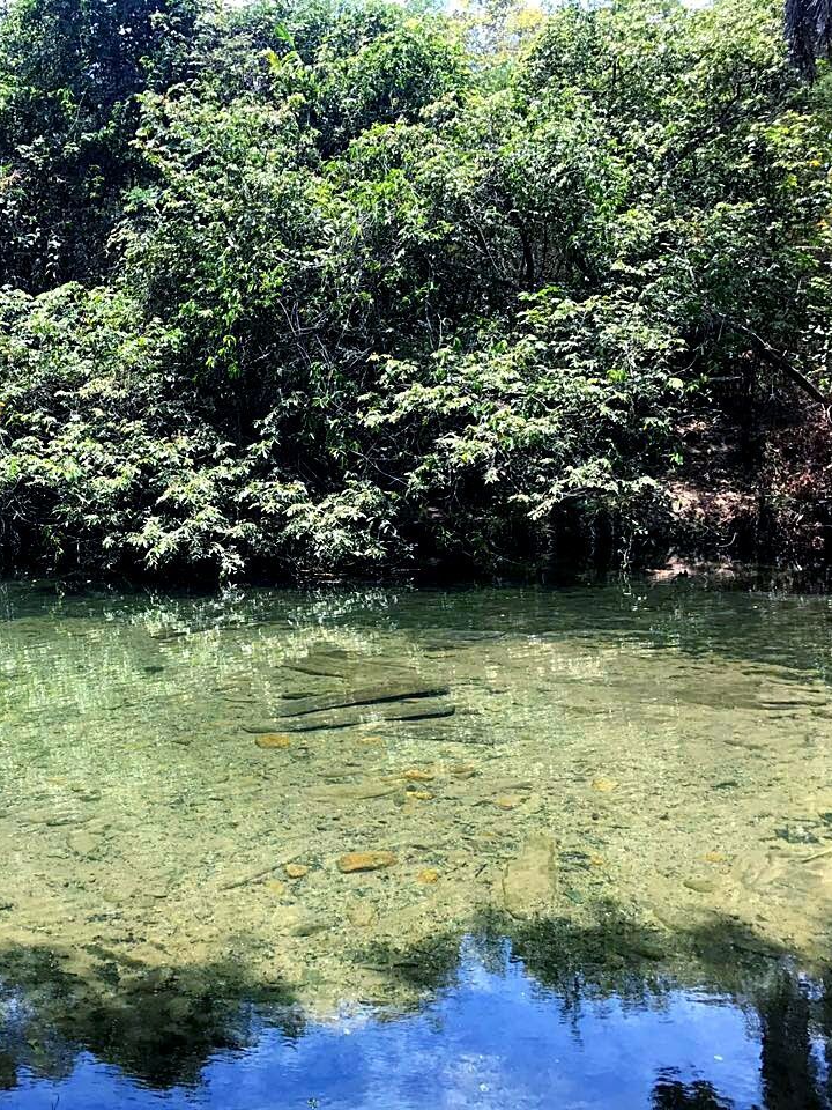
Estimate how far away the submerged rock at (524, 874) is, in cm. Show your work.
Edges: (528, 837), (528, 915)
Actual span ≈ 34.6 cm
Apparent span = 915 − 837 = 78 px
Focal length ≈ 1040 px
Depth = focal length × actual span ÷ apparent span = 1040 × 34.6 ÷ 78 = 461.3 cm
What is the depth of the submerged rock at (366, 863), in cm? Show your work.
Edges: (336, 864), (396, 857)
Actual span ≈ 27.8 cm
Apparent span = √((396 − 336)² + (864 − 857)²) = 60 px
Depth = focal length × actual span ÷ apparent span = 1040 × 27.8 ÷ 60 = 481.9 cm
